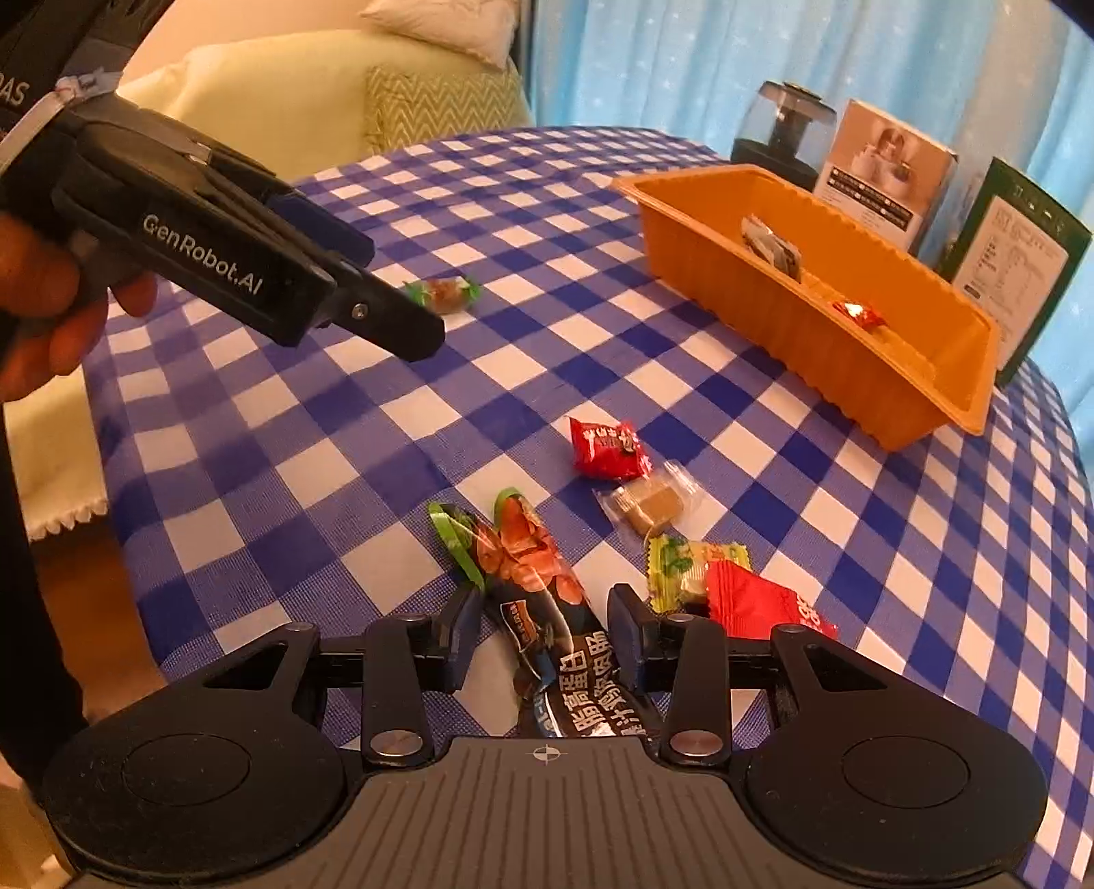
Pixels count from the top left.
To pick up the red candy @ (606,452), how wide is it across? -> Approx. 22 mm
Let me know the depth of the dark sausage snack packet @ (533,591). -> Approx. 138 mm
Please report the distance between the lens and the orange tray. -> Approx. 211 mm
